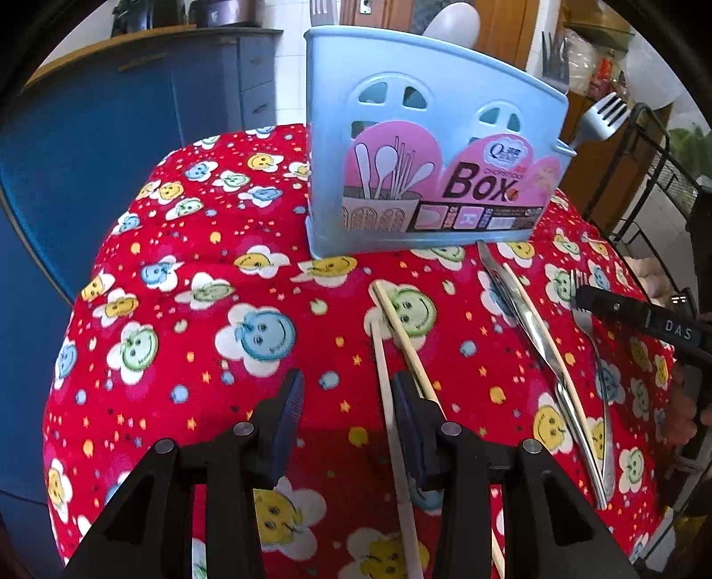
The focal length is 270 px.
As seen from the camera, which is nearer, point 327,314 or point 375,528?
point 375,528

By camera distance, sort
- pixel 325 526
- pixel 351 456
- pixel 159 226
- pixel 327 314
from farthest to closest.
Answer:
pixel 159 226, pixel 327 314, pixel 351 456, pixel 325 526

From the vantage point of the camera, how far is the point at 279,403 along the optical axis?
9.0cm

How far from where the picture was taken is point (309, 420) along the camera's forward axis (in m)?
0.113

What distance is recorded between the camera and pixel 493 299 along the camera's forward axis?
156 millimetres

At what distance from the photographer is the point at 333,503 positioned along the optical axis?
9.2cm

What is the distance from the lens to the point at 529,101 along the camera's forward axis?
9.2cm

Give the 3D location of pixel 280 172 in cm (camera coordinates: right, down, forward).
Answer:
(-7.1, -13.3, 24.6)

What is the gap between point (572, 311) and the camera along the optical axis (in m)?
0.161

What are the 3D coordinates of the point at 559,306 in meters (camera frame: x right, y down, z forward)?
(0.157, 0.001, 0.164)

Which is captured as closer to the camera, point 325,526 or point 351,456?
point 325,526

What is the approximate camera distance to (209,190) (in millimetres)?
223

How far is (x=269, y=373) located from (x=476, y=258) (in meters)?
0.147

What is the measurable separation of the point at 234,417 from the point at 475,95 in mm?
187

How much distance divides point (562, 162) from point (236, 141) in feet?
1.127

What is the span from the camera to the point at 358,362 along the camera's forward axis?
0.131 m

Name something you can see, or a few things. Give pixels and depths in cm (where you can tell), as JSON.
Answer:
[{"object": "red smiley cloth", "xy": [200, 312], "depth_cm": 13.3}, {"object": "fork", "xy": [601, 118]}, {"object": "chopstick", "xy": [387, 379]}, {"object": "light blue utensil box", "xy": [427, 147], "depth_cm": 11.5}, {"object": "knife", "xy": [544, 347], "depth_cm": 13.8}, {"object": "blue cabinet", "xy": [89, 147]}]

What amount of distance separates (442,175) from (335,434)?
138 millimetres
